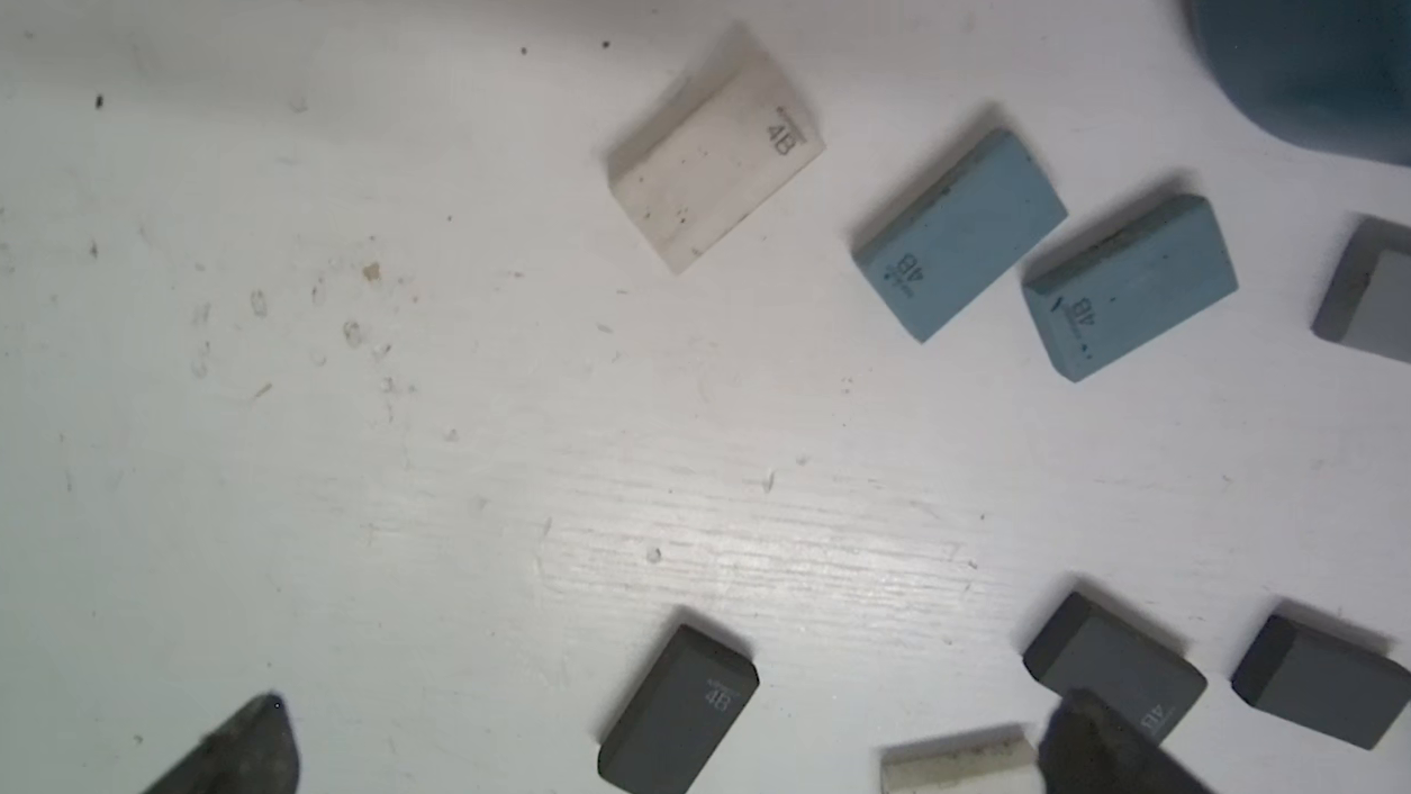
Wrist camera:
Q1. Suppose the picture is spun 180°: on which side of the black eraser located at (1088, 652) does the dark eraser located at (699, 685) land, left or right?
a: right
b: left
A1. a

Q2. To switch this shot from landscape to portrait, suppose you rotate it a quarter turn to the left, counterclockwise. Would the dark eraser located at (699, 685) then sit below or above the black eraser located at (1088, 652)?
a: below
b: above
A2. a

